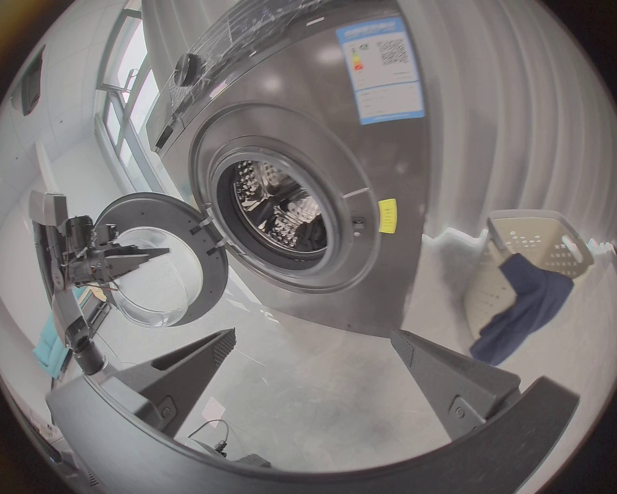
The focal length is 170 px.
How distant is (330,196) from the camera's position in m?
0.244

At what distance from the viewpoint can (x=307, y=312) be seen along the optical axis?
0.576 meters

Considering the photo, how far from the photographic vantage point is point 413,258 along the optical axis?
0.242m

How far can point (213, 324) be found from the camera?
76.0 cm

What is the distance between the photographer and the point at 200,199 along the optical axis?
394 mm

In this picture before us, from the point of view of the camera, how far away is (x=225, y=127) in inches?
8.71

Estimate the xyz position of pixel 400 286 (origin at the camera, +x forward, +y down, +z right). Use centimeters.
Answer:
(29.7, 7.8, 17.9)

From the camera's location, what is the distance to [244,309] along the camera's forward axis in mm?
791

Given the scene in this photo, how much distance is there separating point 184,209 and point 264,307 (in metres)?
0.575

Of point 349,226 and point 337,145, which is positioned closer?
point 337,145

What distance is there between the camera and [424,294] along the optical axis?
57.0 centimetres

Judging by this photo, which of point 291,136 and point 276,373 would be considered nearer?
point 291,136

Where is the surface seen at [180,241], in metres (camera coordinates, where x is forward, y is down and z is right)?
(0.382, -0.014, -0.346)

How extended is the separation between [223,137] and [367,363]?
0.700 meters

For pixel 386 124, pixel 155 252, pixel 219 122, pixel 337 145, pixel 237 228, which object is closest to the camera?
pixel 386 124

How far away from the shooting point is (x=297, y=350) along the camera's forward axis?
1.857 feet

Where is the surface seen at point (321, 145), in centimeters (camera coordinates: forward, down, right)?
(19.3, -12.9, 1.6)

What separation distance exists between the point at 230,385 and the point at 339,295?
57.9cm

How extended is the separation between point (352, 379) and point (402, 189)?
55.4 cm

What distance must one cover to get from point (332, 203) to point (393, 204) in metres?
0.089

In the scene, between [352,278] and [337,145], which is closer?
[337,145]

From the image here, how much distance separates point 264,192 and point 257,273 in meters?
0.359

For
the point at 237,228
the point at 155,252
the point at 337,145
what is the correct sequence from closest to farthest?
1. the point at 337,145
2. the point at 155,252
3. the point at 237,228
